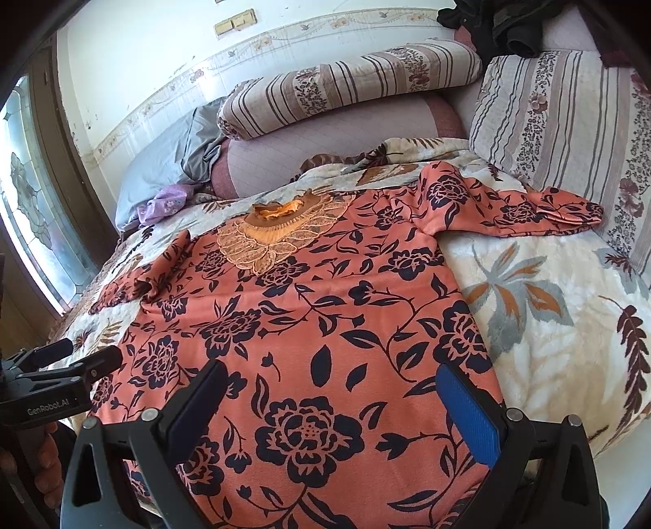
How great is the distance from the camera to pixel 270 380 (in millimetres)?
195

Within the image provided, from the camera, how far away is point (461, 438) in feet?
0.417

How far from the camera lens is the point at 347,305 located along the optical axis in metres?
0.234

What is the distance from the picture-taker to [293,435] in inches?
6.23

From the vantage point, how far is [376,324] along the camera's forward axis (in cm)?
21.0

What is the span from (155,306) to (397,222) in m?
0.386

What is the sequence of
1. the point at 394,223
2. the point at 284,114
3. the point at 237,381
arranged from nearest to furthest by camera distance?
the point at 237,381, the point at 394,223, the point at 284,114

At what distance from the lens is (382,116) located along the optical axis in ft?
1.846

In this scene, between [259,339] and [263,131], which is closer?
[259,339]

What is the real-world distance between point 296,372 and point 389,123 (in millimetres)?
667

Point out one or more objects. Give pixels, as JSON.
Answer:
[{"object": "cream leaf-print blanket", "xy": [549, 326]}, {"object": "striped pillow", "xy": [570, 134]}]

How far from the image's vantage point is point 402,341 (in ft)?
0.635

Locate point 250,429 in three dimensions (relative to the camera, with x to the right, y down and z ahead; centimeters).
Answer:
(-6.3, 11.3, 16.7)

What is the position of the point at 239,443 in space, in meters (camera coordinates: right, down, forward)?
(-0.072, 0.124, 0.160)

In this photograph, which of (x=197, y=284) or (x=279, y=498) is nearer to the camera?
(x=279, y=498)

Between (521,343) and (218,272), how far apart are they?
41.1 cm

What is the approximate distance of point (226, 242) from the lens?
0.447 metres

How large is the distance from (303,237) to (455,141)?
51.8cm
